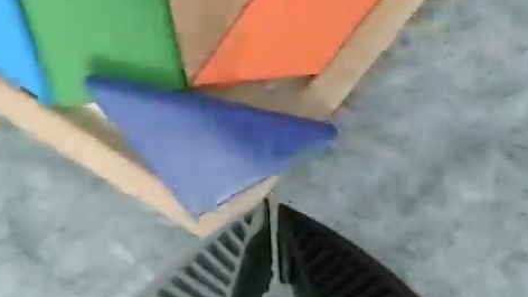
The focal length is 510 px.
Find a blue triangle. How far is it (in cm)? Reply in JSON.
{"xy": [208, 141], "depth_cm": 12.7}
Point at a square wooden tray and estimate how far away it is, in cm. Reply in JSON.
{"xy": [397, 0], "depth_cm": 12.6}
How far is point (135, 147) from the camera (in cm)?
13.4
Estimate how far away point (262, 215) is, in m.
0.119
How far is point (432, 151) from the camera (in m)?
0.151
